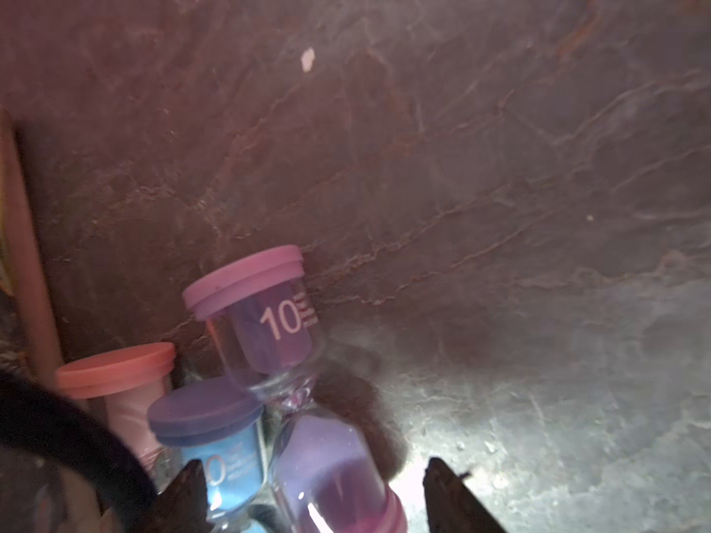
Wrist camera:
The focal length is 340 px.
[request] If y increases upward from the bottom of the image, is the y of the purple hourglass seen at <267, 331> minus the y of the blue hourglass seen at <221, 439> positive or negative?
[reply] positive
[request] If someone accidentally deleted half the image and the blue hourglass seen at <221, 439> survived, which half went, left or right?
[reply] right
